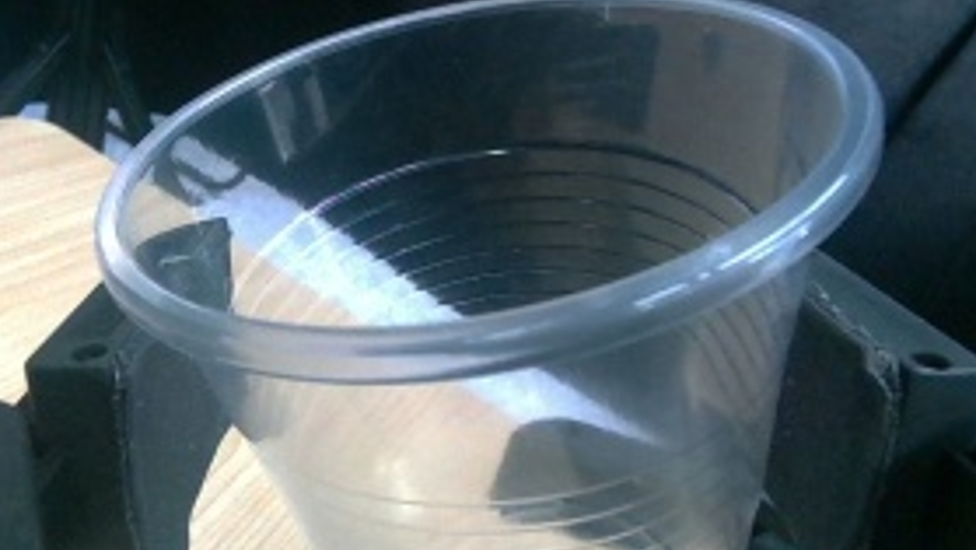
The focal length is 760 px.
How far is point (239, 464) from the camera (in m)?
0.31
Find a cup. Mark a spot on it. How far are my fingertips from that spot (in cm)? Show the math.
Where the fingertips would meet: pixel (463, 303), depth ~ 11.4 cm
Cup: pixel (463, 232), depth ~ 14.9 cm
Ahead = object depth - fingertip depth = 14.9 - 11.4 = 3.5 cm
Right of the fingertips ~ 0.3 cm
Down from the fingertips ~ -1.1 cm
Distance = sqrt(ahead**2 + right**2 + down**2) = sqrt(3.5**2 + 0.3**2 + (-1.1)**2) = 3.7 cm
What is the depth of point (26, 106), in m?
1.39
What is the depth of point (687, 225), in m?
0.11
